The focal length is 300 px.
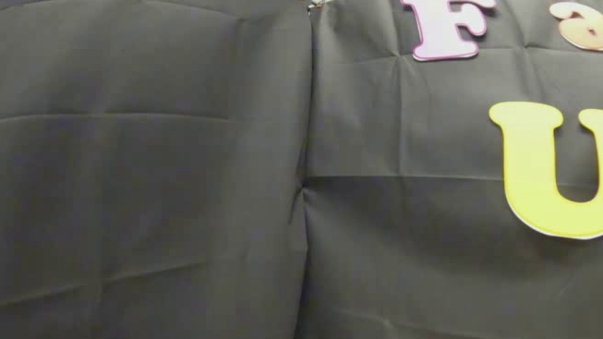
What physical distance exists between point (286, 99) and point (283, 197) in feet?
1.087

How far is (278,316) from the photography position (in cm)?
72.5

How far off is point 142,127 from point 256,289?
0.546 meters

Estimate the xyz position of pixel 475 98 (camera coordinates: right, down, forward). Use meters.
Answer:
(0.408, -0.222, 0.610)

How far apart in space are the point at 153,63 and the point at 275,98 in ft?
1.190

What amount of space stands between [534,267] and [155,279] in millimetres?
841

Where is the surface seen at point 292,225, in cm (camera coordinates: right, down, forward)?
(-2.6, 17.8, 80.5)

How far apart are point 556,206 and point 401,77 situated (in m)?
0.529

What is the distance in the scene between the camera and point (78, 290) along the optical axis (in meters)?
0.442

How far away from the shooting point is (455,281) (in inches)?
21.72

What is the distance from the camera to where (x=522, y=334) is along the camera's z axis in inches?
16.22

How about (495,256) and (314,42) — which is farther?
(314,42)

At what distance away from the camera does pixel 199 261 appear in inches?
24.92

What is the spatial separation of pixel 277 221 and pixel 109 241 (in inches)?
17.20

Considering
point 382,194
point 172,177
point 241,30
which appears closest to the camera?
point 172,177

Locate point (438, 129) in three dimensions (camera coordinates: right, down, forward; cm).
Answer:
(32.3, -12.4, 65.5)

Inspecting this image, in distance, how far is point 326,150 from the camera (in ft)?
2.773

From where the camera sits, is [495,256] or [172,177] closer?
[495,256]

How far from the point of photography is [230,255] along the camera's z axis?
68.2 centimetres

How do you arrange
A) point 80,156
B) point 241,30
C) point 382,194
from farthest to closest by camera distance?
point 241,30 → point 382,194 → point 80,156

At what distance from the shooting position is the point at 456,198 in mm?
595

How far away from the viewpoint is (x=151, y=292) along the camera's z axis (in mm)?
546

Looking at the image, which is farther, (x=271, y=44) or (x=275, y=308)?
(x=271, y=44)
